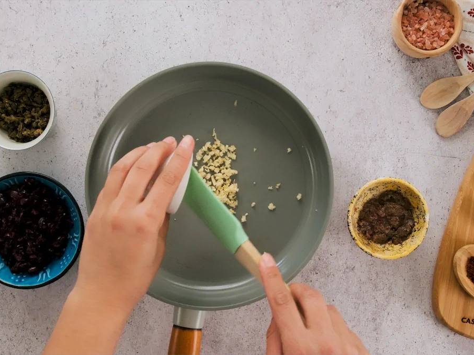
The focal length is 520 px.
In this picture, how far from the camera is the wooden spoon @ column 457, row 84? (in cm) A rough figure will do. 60 cm
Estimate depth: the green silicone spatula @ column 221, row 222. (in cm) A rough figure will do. 47 cm
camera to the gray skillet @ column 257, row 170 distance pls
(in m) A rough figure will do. 0.57 m
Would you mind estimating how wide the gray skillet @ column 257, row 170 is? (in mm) 266 mm
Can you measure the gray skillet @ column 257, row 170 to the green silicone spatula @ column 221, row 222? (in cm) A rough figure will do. 12 cm
